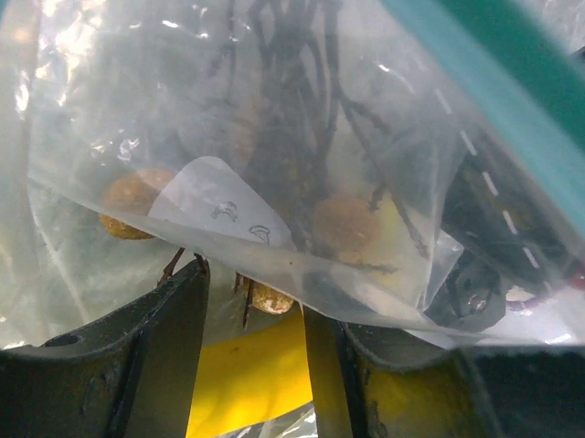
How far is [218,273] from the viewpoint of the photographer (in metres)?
0.172

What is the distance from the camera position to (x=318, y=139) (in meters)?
0.175

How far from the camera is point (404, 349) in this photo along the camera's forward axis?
7.0 centimetres

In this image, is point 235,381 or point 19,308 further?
point 235,381

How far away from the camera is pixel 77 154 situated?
131mm

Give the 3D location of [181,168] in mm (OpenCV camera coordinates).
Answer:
(-44, -20, 154)

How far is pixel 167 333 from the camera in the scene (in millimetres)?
89

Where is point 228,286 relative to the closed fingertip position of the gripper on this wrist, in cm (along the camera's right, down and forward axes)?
(-1.5, 1.2, 2.7)

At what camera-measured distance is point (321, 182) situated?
0.582 ft

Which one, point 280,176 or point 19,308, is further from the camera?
point 280,176

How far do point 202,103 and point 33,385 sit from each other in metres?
0.125

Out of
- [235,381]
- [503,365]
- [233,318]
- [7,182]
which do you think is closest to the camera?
[503,365]

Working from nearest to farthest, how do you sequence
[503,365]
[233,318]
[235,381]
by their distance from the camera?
1. [503,365]
2. [235,381]
3. [233,318]

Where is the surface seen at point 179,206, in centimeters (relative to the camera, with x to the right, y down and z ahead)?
(-4.4, -0.5, 15.3)

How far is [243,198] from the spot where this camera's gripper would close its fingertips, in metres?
0.032

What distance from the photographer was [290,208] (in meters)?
0.173

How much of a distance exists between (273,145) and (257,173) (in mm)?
14

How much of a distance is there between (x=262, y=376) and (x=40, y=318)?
3.42 inches

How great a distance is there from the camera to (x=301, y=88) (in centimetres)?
16.8

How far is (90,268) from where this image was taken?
5.54 inches

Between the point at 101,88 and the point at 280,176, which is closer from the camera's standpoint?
the point at 101,88

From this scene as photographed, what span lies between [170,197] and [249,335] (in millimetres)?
69

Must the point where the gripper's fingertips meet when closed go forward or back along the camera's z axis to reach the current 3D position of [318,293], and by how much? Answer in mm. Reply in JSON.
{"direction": "back", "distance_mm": 40}

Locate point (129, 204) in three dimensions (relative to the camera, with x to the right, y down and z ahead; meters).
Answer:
(-0.060, -0.005, 0.141)

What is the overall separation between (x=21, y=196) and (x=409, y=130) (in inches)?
6.36

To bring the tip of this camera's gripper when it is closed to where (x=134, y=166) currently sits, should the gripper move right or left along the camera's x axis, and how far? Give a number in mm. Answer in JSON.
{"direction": "left", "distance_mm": 44}

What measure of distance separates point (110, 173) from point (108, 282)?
0.042 meters
